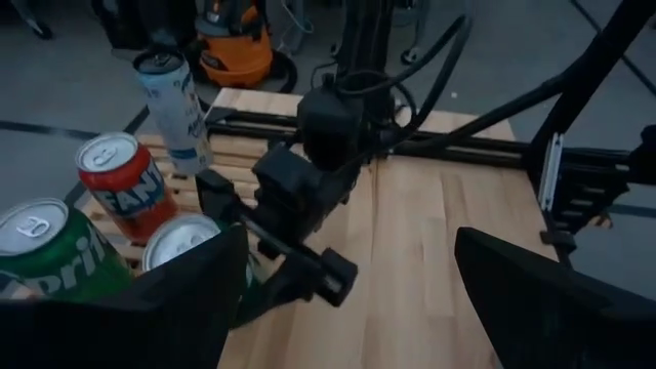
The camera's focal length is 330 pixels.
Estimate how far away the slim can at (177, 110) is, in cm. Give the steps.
True size ≈ 5.1 cm
Opposite edges: (155, 118), (198, 103)
Size in pixels = √((198 − 155)² + (118 − 103)²) = 46 px
Depth = focal length × true size / size in pixels = 330 × 5.1 / 46 = 36.6 cm
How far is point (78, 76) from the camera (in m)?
2.41
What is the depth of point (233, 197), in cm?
31.5
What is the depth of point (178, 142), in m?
0.41
